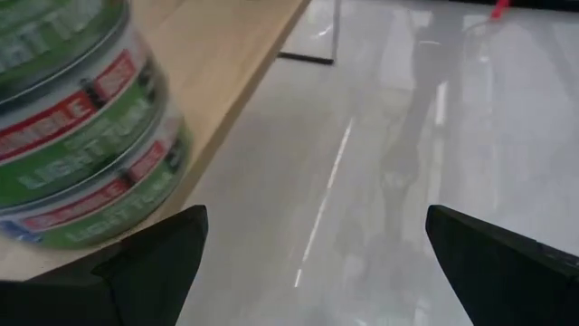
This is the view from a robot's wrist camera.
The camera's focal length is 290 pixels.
### What's the sideways correction so the jaws line up with the green-labelled tin at (73,220)?
A. 90 mm to the right
B. 90 mm to the left
B. 90 mm to the left

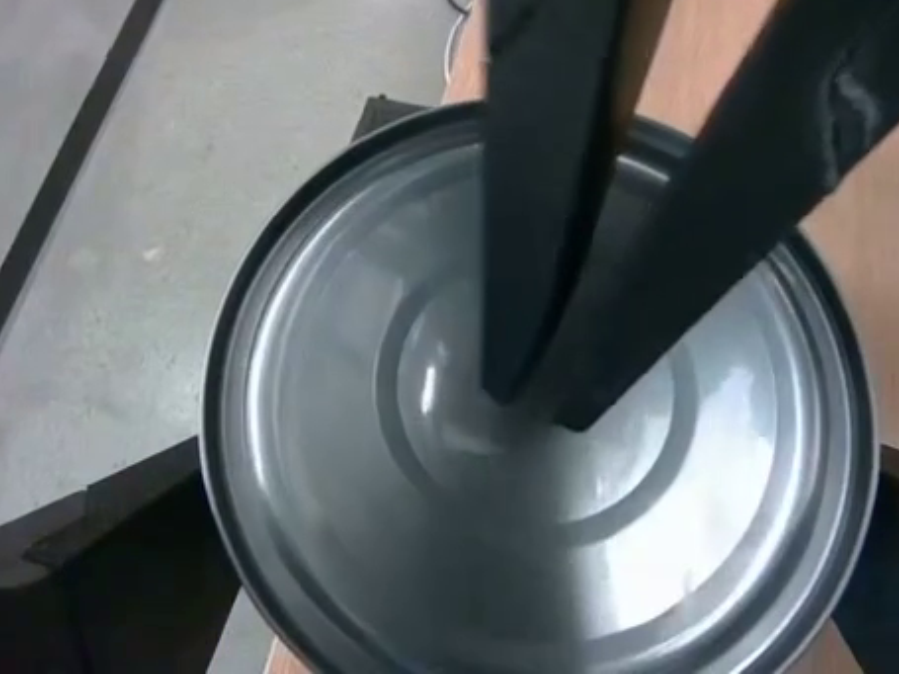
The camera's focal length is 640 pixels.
### What's the sideways correction so the jaws line up with the silver-grey tin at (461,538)?
10 mm to the left

